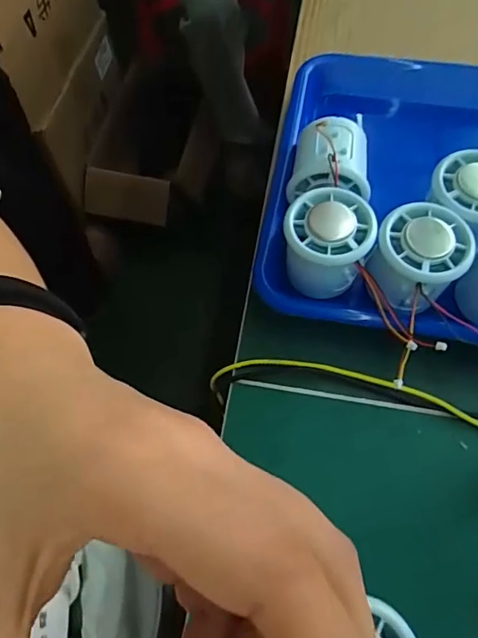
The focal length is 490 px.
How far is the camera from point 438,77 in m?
0.405

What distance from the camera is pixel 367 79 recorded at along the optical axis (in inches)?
16.26

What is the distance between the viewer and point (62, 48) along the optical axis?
93.9cm

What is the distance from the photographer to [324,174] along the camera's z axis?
1.066 feet

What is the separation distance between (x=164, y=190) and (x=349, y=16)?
2.171ft

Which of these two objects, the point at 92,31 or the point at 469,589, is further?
the point at 92,31

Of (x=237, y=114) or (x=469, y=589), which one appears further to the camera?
(x=237, y=114)

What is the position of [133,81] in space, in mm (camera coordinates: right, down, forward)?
(-259, -582, 1206)

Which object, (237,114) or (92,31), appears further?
(237,114)

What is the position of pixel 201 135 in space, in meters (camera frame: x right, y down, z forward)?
(-0.093, -0.455, 1.215)

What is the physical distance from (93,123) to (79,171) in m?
0.113

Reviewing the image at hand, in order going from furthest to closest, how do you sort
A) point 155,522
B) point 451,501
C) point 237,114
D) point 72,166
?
point 237,114 > point 72,166 > point 451,501 > point 155,522

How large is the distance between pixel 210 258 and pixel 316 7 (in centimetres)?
71.2

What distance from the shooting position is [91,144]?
112.2 cm

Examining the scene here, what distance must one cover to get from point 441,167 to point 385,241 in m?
0.069

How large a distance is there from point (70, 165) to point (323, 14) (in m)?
0.732

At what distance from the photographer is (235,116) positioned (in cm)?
118.3

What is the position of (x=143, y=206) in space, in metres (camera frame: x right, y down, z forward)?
(-0.218, -0.257, 1.119)

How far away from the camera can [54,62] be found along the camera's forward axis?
0.931 meters

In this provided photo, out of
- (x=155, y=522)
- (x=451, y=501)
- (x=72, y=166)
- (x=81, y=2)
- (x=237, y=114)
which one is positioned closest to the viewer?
(x=155, y=522)

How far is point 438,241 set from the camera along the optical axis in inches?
11.57

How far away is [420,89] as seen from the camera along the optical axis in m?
0.412

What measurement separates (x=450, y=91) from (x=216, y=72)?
0.884 metres
